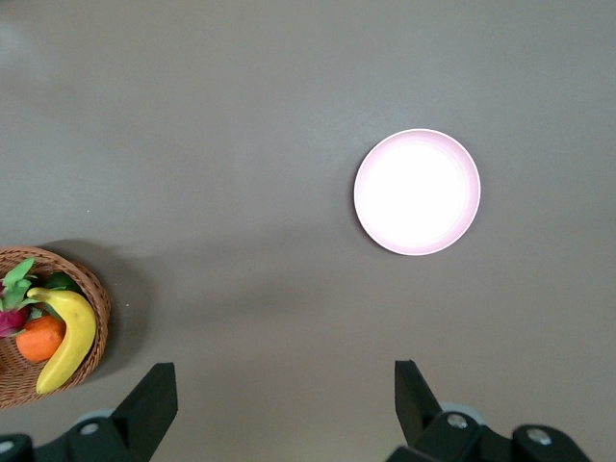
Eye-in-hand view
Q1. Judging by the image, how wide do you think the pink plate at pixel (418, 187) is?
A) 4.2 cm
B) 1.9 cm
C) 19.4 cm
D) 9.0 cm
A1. C

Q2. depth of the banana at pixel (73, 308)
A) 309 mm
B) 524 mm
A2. B

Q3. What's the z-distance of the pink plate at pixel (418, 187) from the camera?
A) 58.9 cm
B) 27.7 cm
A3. A

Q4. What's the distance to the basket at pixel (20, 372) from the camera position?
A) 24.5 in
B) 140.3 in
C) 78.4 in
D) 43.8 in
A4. A

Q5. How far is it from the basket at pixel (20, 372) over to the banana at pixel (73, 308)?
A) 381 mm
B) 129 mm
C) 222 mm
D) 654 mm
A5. C

